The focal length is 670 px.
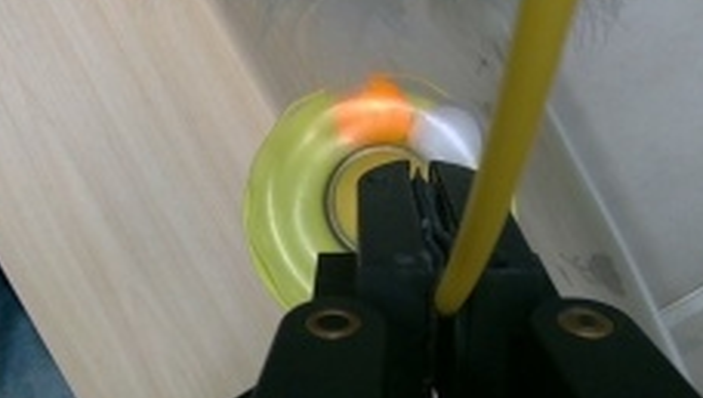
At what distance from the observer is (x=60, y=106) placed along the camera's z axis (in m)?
0.422

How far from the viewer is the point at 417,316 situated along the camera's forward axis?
0.085m

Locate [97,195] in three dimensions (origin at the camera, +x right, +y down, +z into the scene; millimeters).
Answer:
(-160, -2, 424)

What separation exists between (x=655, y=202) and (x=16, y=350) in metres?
0.440

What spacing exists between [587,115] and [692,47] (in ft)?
0.273

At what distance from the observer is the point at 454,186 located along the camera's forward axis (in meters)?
0.118

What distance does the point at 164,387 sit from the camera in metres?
0.430

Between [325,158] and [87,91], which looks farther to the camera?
[87,91]

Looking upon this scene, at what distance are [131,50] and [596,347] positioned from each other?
405 mm

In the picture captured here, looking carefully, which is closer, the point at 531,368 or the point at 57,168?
the point at 531,368

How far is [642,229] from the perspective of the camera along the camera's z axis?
0.433 meters

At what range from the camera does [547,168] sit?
0.257 metres

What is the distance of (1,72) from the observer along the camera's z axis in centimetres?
42.0

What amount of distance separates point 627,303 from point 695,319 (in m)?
0.220

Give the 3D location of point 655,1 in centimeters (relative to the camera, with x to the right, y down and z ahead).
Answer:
(19.8, -12.8, 42.7)

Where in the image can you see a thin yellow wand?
[531, 38]

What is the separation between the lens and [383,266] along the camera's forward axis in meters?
0.085

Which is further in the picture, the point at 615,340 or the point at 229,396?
the point at 229,396
